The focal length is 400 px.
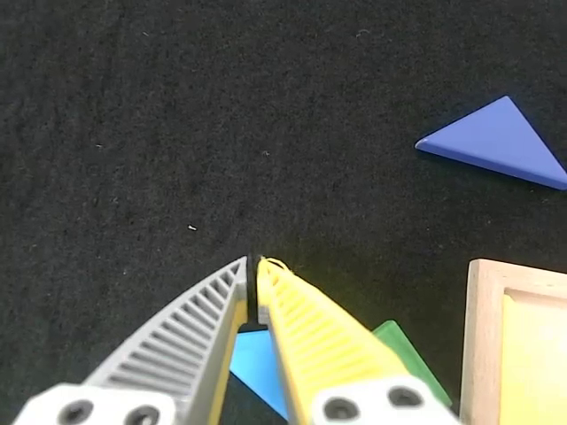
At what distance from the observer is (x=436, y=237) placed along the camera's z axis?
0.547 ft

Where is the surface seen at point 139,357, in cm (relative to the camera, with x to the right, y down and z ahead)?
(-3.0, 3.3, 9.0)

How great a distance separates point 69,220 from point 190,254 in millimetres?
51

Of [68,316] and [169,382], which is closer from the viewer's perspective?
[169,382]

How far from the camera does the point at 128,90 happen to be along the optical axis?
0.181 meters

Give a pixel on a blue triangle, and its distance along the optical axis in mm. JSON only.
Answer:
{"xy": [500, 142], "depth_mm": 171}

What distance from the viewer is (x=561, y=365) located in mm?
153

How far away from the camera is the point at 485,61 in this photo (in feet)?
0.629

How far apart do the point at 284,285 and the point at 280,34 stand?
127 mm

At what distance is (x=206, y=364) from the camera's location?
89 millimetres

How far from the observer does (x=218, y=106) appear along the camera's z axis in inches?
7.09

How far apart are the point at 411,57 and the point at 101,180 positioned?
0.151 meters

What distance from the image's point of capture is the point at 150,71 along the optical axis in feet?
0.604

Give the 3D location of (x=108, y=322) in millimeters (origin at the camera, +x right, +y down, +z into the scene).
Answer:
(-62, 43, 153)

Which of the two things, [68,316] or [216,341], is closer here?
[216,341]

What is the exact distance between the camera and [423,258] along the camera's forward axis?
0.538ft

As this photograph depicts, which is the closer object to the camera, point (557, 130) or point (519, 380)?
point (519, 380)

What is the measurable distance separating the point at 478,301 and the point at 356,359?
3.50 inches
